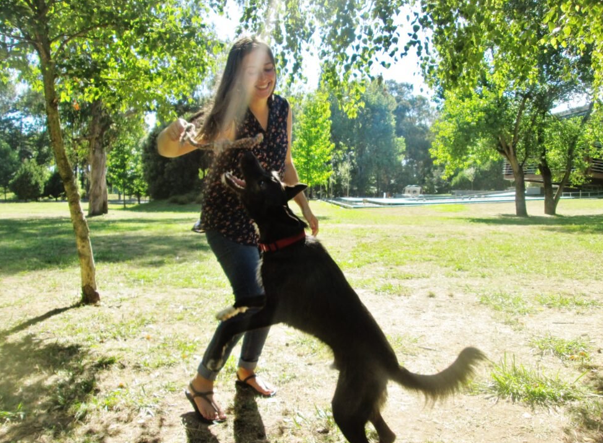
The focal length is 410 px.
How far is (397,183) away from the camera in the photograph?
72.0 meters

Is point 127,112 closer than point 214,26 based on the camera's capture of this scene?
No

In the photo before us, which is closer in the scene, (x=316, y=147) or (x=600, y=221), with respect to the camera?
(x=600, y=221)

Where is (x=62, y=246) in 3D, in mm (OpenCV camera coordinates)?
(-6160, 654, 10708)

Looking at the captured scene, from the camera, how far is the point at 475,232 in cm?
1462

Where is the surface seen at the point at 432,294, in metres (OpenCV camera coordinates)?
(1.98, 1.11, 6.22)

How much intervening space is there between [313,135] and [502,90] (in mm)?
24643

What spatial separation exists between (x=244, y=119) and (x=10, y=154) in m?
60.6

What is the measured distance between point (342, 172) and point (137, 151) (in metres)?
27.7

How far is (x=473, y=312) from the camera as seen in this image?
212 inches

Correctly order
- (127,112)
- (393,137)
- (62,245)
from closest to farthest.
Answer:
(62,245), (127,112), (393,137)

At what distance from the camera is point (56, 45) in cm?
651

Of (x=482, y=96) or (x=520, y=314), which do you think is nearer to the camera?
(x=520, y=314)

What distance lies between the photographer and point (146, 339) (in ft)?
14.5

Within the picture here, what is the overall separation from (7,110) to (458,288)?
68.2 m

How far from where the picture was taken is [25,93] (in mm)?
24296

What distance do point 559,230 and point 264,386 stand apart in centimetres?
1473

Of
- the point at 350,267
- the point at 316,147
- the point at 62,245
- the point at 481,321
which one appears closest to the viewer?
the point at 481,321

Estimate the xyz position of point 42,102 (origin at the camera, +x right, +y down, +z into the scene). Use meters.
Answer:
(-14.35, -6.59, 23.00)

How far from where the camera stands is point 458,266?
8306 mm

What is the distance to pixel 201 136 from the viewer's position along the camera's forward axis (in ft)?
9.13

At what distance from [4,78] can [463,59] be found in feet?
21.5

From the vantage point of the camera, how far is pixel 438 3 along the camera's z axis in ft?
15.0
